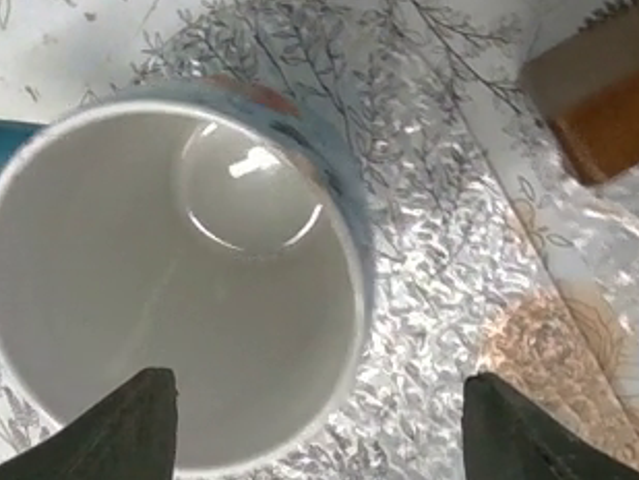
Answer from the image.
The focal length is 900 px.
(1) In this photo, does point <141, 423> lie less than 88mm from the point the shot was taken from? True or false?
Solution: false
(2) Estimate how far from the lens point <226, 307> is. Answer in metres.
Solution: I'd say 0.248m.
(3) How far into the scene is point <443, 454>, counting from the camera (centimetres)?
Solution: Point <443, 454> sits about 30.9cm away.
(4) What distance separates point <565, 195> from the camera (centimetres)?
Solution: Estimated at 27.5cm.
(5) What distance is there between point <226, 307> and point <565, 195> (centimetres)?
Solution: Roughly 11.0cm.
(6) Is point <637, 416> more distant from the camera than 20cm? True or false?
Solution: true
